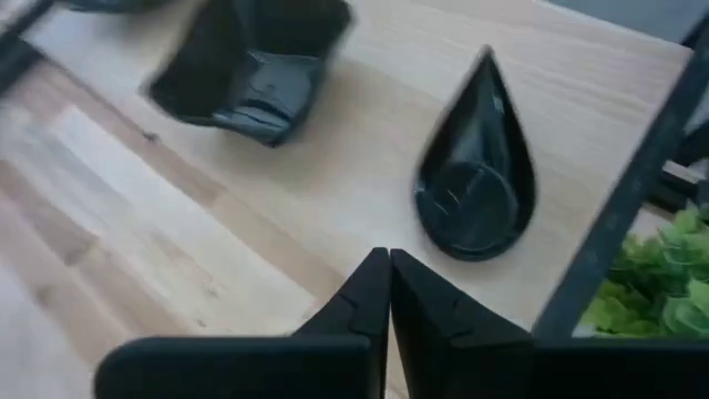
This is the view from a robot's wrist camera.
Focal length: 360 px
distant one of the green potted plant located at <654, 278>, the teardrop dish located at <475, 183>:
the green potted plant
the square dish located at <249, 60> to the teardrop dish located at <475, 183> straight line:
6 inches
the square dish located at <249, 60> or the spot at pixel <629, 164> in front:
the spot at pixel <629, 164>
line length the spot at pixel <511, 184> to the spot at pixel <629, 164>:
2 inches
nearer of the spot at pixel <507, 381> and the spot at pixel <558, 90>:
the spot at pixel <507, 381>
